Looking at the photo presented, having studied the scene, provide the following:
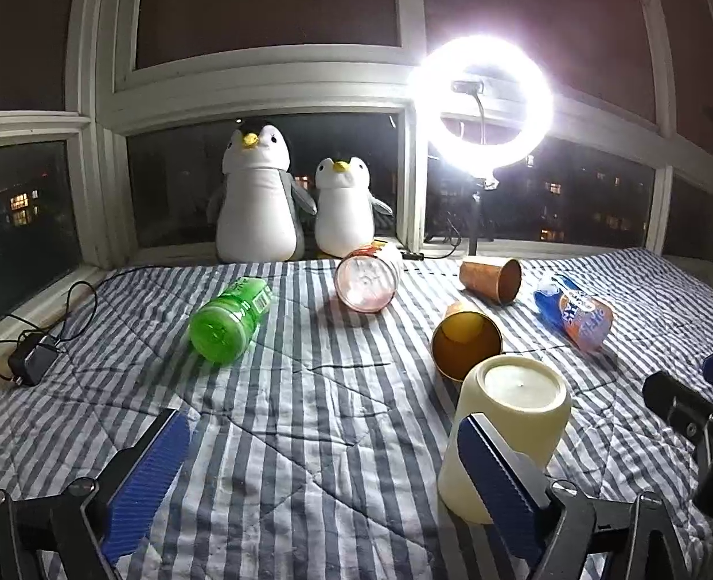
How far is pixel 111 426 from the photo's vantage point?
0.251 meters

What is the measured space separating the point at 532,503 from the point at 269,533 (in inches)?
7.29

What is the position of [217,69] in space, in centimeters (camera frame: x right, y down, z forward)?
(-27.9, -47.2, 59.6)

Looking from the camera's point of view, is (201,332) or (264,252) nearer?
(201,332)

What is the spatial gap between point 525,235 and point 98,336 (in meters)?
0.976

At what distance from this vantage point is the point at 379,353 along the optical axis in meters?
0.392

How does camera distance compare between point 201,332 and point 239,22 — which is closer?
point 201,332

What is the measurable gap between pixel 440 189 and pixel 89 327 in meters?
0.752

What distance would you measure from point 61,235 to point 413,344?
2.511 feet

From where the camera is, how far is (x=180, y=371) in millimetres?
340

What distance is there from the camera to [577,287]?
1.409ft

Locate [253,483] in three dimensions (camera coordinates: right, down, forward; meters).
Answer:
(-0.072, 0.138, 0.218)

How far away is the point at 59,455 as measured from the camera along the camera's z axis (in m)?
0.203

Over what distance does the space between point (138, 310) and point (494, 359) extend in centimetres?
49.9

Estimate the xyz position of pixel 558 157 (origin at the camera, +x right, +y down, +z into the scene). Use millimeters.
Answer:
(556, -363, 799)

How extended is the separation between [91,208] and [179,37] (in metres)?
0.447

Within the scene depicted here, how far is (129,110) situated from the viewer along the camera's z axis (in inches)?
23.26

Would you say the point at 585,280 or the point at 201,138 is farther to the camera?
the point at 201,138

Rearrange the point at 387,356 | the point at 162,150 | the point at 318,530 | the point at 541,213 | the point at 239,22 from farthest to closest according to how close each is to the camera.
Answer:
the point at 541,213
the point at 162,150
the point at 239,22
the point at 387,356
the point at 318,530

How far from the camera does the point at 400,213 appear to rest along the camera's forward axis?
804mm

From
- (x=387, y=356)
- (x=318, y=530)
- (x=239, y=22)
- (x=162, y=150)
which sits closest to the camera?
(x=318, y=530)

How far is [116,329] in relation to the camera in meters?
0.417

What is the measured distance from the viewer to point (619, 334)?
42.8 centimetres
